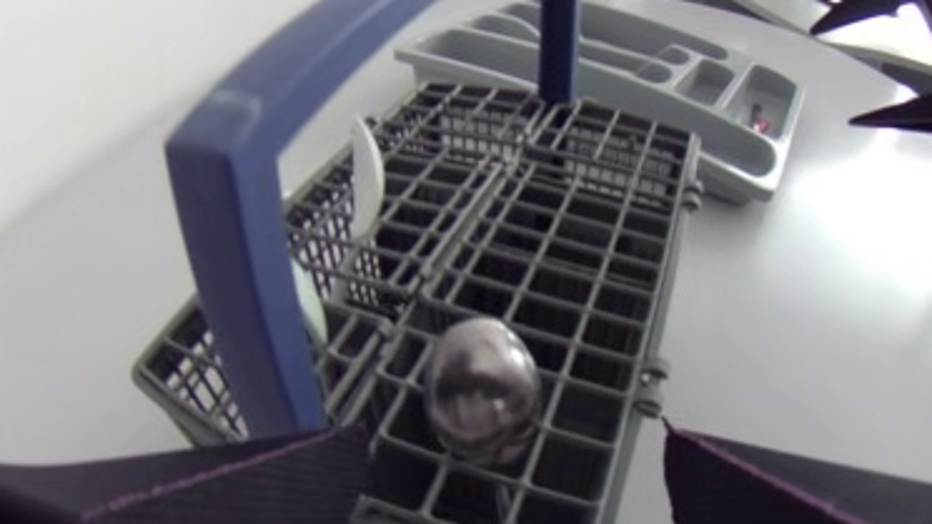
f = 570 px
Looking at the picture, what's the actual width of the silver spoon? [inches] 1.0 inches
What's the camera's distance to the silver spoon? [inches] 4.7 inches
